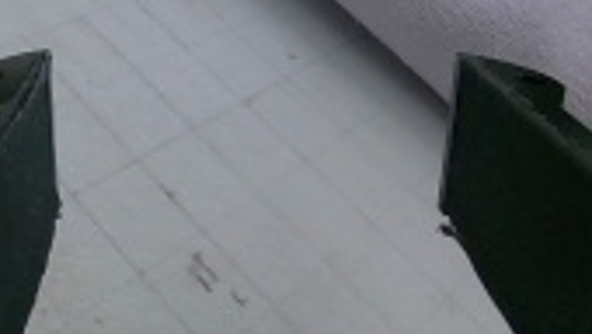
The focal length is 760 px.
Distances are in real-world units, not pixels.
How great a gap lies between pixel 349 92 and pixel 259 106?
0.032 meters

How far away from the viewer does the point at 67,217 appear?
6.48 inches

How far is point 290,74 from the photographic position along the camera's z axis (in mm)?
223

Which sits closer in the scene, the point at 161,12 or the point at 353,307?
the point at 353,307

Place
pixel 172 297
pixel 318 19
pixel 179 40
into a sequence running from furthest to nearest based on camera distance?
pixel 318 19 → pixel 179 40 → pixel 172 297

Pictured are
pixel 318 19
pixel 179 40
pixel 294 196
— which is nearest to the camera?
pixel 294 196

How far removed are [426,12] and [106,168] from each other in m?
0.105

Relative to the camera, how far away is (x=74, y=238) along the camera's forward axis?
0.532 feet

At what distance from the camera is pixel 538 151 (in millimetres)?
88

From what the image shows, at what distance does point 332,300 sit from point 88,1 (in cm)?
10.7

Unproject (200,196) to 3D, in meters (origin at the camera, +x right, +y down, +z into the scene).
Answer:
(-0.023, 0.007, 0.183)

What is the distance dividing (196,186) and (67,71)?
1.82 inches

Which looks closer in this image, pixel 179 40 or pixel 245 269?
pixel 245 269

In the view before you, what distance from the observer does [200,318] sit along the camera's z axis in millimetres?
163

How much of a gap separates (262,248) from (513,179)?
94mm

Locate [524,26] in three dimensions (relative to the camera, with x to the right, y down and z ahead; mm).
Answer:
(62, -39, 216)

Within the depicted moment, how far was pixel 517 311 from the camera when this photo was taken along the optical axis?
9.4 centimetres

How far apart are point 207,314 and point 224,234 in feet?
0.070

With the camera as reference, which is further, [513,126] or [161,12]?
[161,12]

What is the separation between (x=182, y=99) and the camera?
201 mm

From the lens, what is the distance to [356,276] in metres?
0.186

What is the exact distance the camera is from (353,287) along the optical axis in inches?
7.25

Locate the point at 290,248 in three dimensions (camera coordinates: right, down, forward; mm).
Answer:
(-2, 19, 183)
